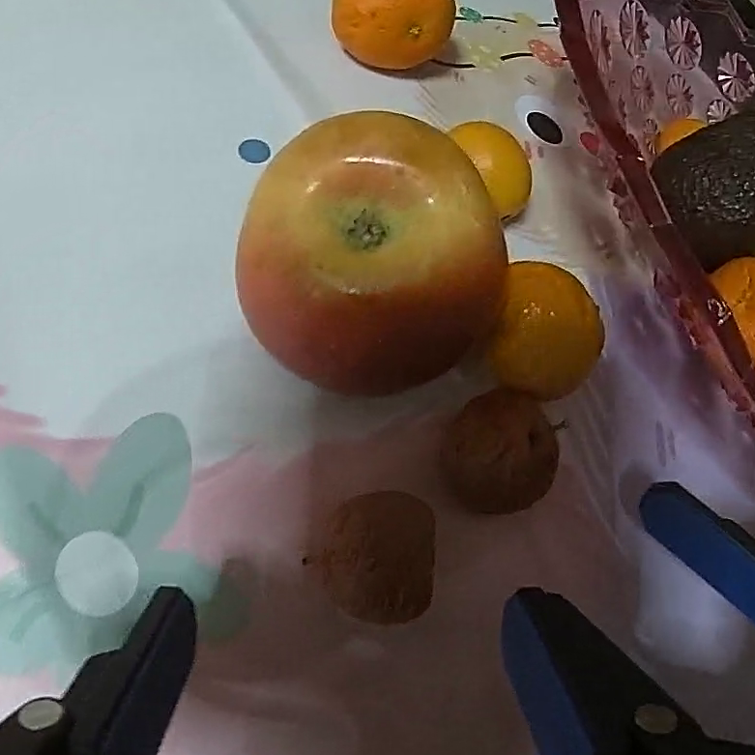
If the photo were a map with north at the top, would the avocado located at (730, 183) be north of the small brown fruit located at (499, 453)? yes
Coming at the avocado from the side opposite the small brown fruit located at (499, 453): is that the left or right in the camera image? right
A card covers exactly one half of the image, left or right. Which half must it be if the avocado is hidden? right
